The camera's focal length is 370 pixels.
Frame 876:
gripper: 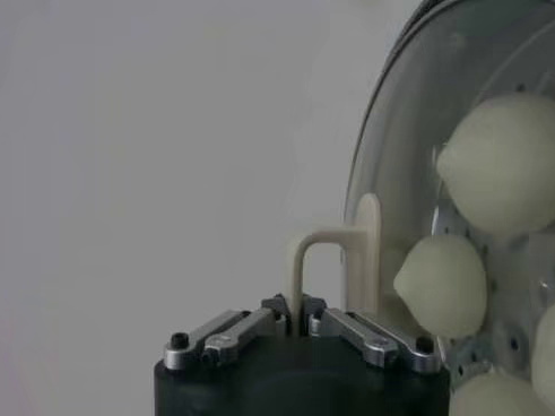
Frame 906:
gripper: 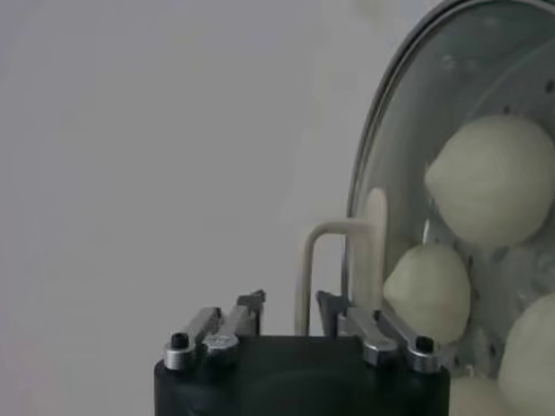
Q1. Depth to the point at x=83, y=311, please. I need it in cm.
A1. 53.2

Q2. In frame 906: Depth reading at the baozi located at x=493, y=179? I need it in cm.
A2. 19.5

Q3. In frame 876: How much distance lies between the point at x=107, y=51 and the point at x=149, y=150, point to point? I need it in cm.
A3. 14.6

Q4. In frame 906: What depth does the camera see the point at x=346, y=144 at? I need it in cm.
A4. 52.6

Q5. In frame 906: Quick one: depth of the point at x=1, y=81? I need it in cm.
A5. 53.0

